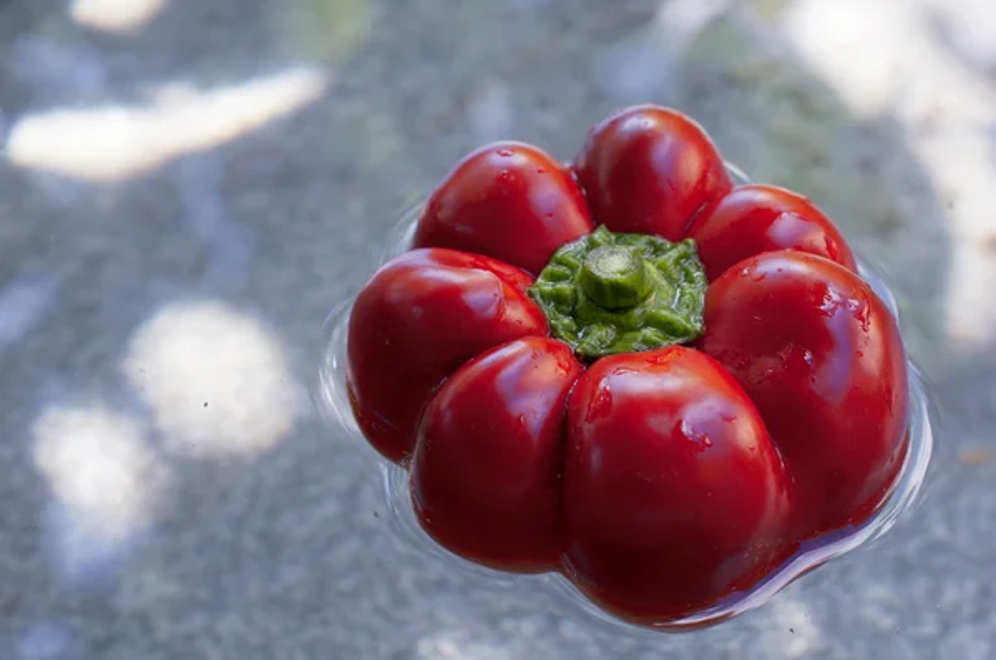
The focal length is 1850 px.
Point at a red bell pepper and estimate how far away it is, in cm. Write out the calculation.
Position in the image: (631, 370)
Opposite edges: (357, 305), (905, 435)
Apparent size = √((905 − 357)² + (435 − 305)²) = 563 px
Physical size ≈ 8.2 cm
Distance = focal length × physical size ÷ apparent size = 1850 × 8.2 ÷ 563 = 26.9 cm
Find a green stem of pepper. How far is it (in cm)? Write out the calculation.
Position in the image: (623, 294)
Opposite edges: (530, 296), (704, 291)
Apparent size = √((704 − 530)² + (296 − 291)²) = 174 px
Physical size ≈ 2.6 cm
Distance = focal length × physical size ÷ apparent size = 1850 × 2.6 ÷ 174 = 27.6 cm
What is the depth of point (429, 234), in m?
0.296
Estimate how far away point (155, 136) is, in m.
0.360
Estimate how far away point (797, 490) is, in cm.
27.2
